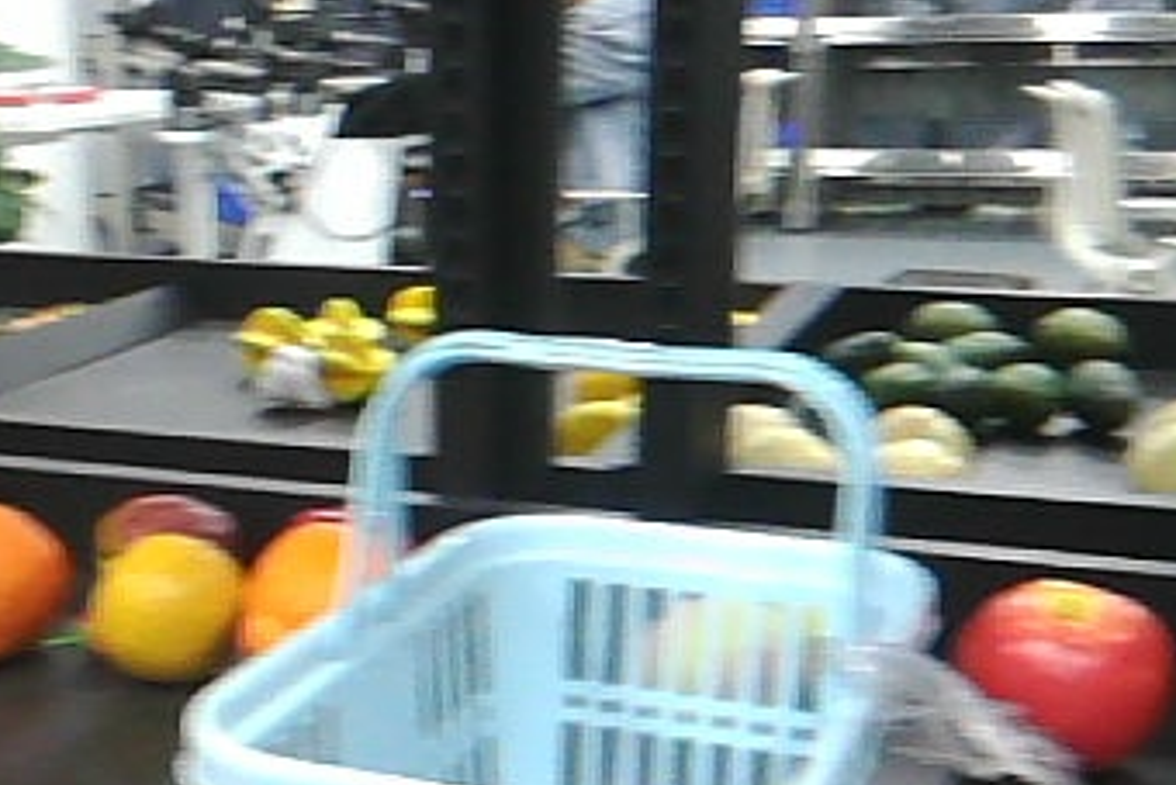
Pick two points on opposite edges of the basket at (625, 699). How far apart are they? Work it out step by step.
Actual span: about 21.0 cm
Edges: (191, 703), (876, 698)
Span in the image = sqrt((876 - 191)^2 + (703 - 698)^2) = 685 px
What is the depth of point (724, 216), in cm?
97.9
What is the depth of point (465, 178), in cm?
100.4
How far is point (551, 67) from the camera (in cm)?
101.1
